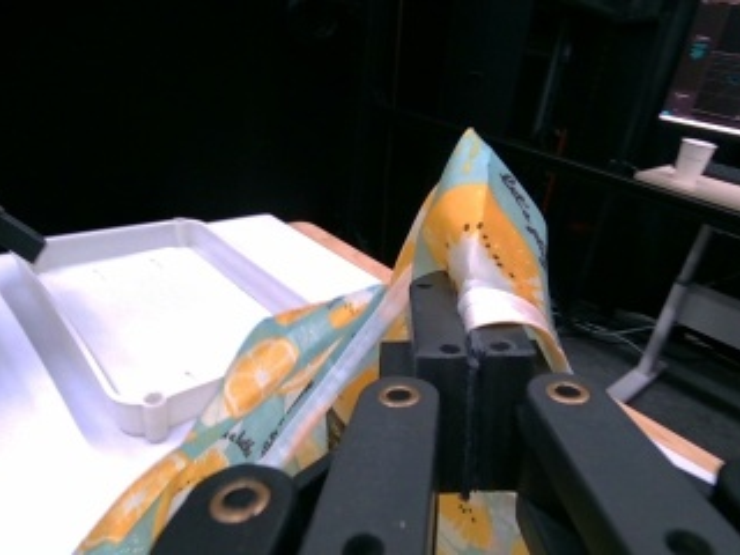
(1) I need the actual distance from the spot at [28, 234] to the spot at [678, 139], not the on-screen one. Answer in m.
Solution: 1.64 metres
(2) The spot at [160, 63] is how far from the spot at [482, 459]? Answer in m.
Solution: 1.41 metres
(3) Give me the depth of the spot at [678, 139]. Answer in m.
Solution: 1.46 metres
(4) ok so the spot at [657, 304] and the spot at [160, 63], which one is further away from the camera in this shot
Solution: the spot at [657, 304]
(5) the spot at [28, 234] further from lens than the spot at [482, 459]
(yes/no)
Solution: yes
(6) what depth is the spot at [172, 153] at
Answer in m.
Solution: 1.38 metres
